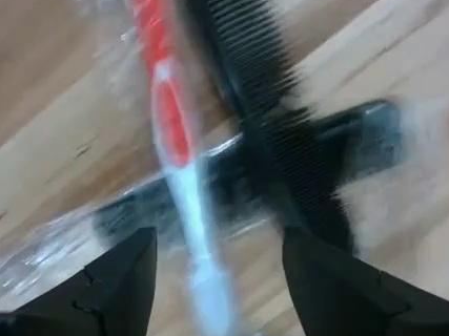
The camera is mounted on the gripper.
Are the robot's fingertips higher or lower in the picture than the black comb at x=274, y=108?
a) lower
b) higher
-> a)
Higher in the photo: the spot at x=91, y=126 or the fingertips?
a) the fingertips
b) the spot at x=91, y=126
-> b)
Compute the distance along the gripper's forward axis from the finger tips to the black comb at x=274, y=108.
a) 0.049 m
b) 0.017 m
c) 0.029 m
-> c)
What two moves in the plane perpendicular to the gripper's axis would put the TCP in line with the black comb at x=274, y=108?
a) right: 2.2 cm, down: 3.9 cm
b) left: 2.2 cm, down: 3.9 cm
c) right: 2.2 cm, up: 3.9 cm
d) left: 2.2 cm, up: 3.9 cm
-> c)
